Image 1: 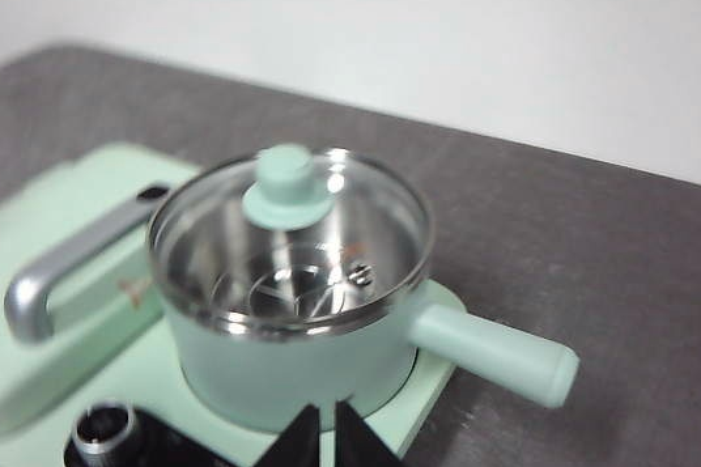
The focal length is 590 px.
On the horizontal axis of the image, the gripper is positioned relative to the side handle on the left.
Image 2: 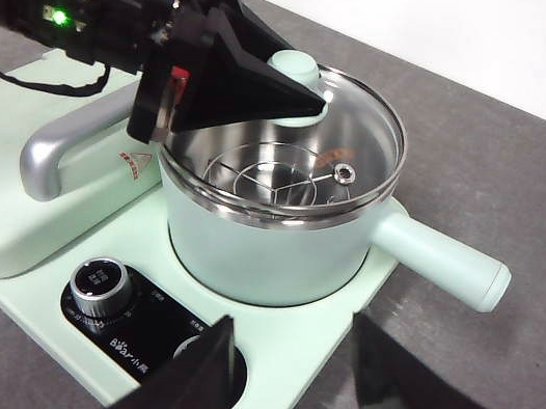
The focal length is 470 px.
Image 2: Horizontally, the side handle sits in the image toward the left.
